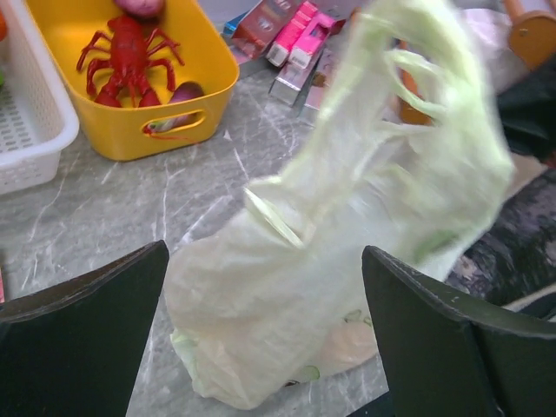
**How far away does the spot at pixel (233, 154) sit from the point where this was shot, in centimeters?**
About 52.4 centimeters

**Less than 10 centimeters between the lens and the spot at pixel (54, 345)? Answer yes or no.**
Yes

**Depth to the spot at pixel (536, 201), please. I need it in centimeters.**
About 42.7 centimeters

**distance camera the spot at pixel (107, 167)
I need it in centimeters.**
About 44.8 centimeters

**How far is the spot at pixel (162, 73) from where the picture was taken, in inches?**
About 21.1 inches

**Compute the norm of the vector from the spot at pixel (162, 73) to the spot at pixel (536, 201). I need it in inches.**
About 22.1 inches

